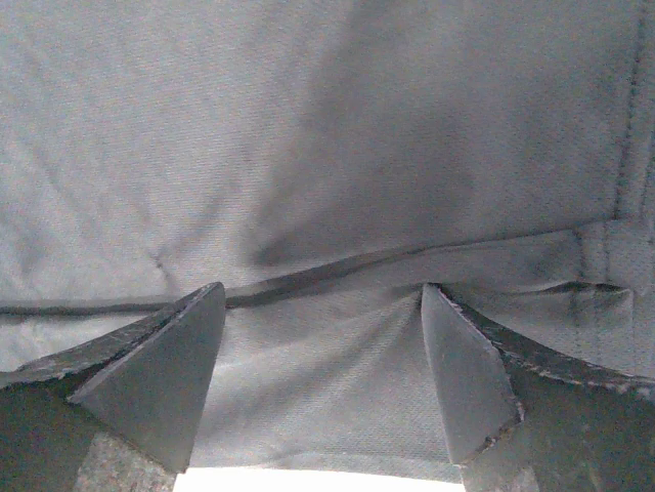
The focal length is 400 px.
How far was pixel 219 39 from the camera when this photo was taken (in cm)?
12.7

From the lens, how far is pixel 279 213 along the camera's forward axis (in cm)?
15.1

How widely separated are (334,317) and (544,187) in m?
0.092

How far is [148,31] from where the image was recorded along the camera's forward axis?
0.429ft

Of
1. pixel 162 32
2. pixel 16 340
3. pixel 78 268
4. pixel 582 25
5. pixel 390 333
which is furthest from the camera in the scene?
pixel 16 340

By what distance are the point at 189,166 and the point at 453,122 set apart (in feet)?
0.312

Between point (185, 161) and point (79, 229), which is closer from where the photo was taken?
point (185, 161)

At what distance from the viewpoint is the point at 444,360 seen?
113mm

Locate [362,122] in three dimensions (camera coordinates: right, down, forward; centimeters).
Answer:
(0.9, -3.9, 12.9)

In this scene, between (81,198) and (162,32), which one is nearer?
(162,32)

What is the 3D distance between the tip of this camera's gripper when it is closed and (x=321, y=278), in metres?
0.011

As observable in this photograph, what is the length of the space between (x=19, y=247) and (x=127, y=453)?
158 millimetres

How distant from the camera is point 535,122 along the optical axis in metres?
0.119

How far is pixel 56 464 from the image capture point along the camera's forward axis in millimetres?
64

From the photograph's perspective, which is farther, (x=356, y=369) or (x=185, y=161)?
(x=356, y=369)

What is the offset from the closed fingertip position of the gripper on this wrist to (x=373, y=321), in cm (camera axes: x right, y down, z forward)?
(2.0, 1.3, 1.4)

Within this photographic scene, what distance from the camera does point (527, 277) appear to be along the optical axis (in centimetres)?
14.1

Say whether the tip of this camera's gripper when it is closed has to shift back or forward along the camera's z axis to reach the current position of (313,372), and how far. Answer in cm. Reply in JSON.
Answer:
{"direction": "forward", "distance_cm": 3.4}

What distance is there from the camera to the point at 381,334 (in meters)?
0.165

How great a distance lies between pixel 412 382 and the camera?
0.173 m

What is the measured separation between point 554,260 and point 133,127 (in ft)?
0.516

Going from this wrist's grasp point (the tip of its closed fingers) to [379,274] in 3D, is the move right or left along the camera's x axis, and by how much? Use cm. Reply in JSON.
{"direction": "right", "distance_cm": 2.2}

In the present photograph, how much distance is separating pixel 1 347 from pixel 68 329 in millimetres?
57

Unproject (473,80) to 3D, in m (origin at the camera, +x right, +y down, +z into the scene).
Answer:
(0.040, -0.048, 0.117)

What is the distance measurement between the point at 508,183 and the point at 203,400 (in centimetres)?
11.8

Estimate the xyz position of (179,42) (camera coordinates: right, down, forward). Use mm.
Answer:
(-51, -66, 130)

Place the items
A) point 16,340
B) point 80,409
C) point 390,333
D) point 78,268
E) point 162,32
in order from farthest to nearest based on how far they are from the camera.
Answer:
point 16,340
point 78,268
point 390,333
point 162,32
point 80,409
